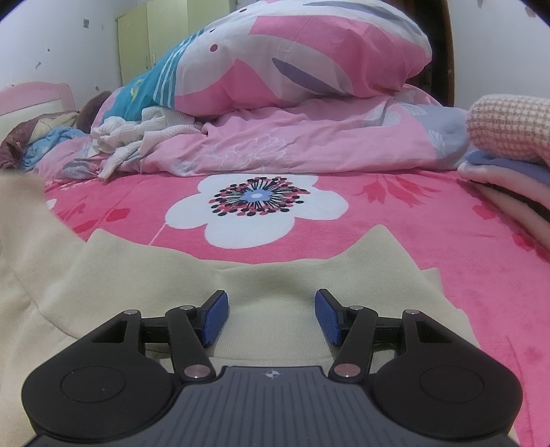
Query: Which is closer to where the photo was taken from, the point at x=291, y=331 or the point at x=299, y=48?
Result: point at x=291, y=331
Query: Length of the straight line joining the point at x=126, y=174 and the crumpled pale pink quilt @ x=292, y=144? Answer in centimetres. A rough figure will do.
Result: 41
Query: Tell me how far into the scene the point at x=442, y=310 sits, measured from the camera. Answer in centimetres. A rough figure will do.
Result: 11
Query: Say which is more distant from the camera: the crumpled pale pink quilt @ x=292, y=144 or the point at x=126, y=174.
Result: point at x=126, y=174
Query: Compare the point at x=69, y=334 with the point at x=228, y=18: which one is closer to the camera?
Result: point at x=69, y=334
